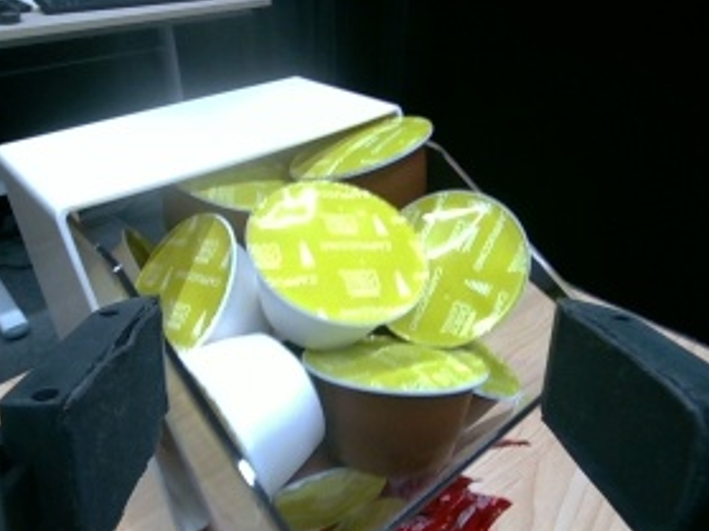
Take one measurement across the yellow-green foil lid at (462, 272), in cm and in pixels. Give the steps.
Actual size ~ 5.2 cm
Edges: (454, 345), (471, 191)
Size in the image = sqrt((471 - 454)**2 + (345 - 191)**2) = 155 px
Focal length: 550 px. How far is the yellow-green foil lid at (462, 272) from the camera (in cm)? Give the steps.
Distance from the camera = focal length * actual size / size in the image = 550 * 5.2 / 155 = 18.5 cm
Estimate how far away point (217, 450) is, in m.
0.133
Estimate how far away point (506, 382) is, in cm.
18.3
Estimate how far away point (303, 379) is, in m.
0.147
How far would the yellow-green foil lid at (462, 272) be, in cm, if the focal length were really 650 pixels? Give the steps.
Distance from the camera = focal length * actual size / size in the image = 650 * 5.2 / 155 = 21.8 cm
